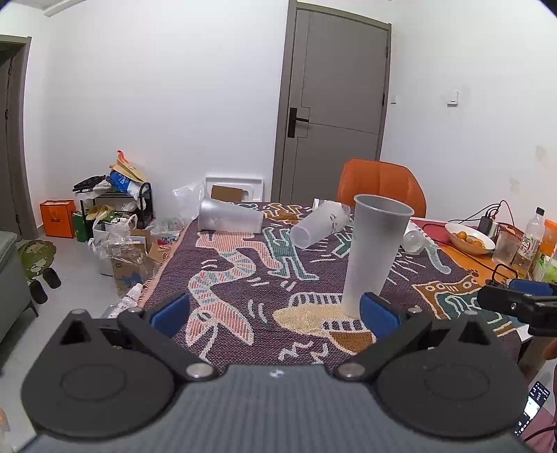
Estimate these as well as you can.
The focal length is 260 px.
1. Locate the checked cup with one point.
There isn't a checked cup in this view.
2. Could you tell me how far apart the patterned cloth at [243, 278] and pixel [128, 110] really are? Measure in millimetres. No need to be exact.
1902mm
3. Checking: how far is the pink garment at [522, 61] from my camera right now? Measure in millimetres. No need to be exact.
This image doesn't seem to have a pink garment in it.
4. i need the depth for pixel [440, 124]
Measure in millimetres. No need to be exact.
1170mm
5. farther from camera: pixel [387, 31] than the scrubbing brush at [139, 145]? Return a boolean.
I can't see the scrubbing brush here.
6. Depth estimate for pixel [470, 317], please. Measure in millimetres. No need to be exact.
77mm
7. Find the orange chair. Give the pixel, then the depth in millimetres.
[381, 184], 1115mm
